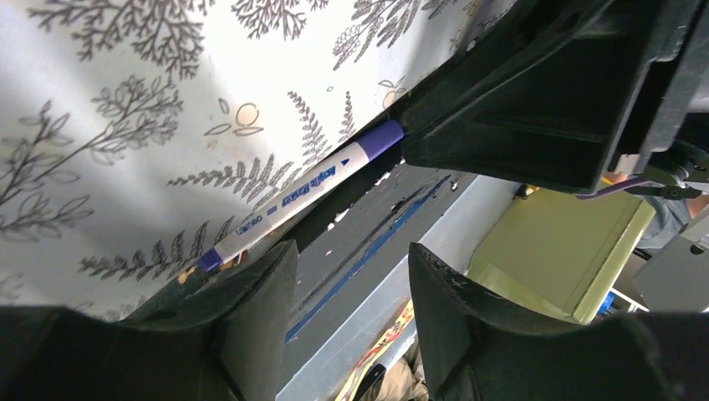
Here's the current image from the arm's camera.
<question>Question for the scene: gripper goes 30 mm ahead in its facing direction — is the marker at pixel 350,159 still beyond it?
a: Yes b: No</question>
<answer>a</answer>
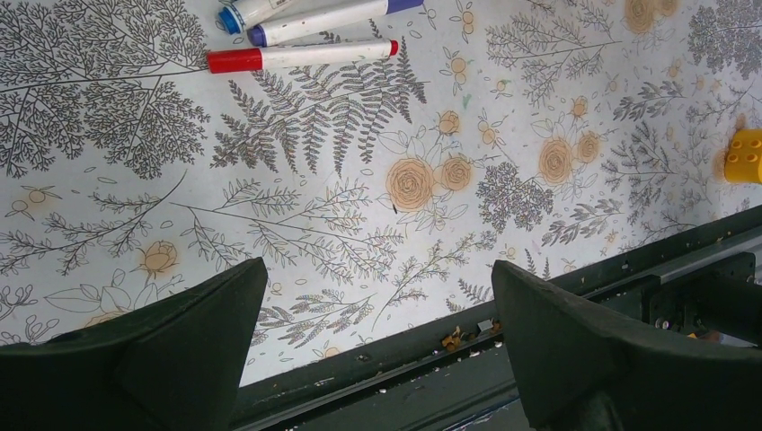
<question>Question for the scene: gripper goes 50 mm ahead in its facing direction — is the red marker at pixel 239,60 still beyond it?
a: No b: Yes</question>
<answer>b</answer>
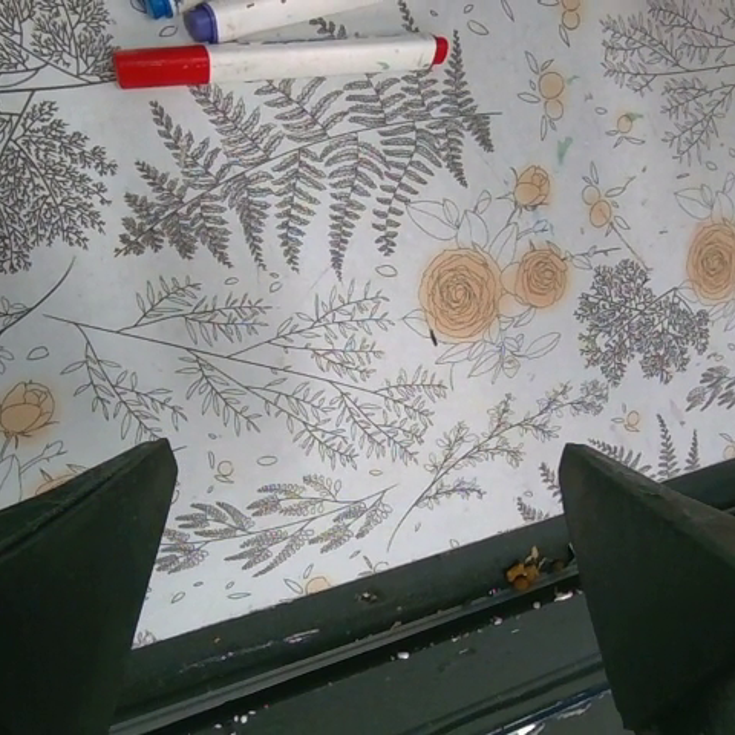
<question>Question for the scene: gripper goes 300 mm ahead in its facing direction — is the red marker still beyond it?
a: No b: Yes</question>
<answer>a</answer>
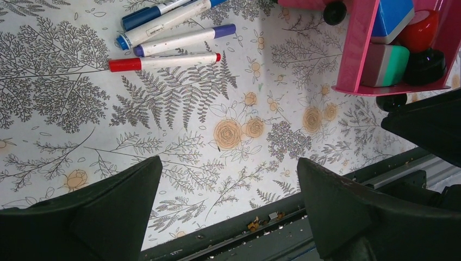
<question>Question for the scene: gripper goes 280 mm ahead in its facing direction — is the round black knob at pixel 389,103 still beyond it?
a: Yes b: No</question>
<answer>b</answer>
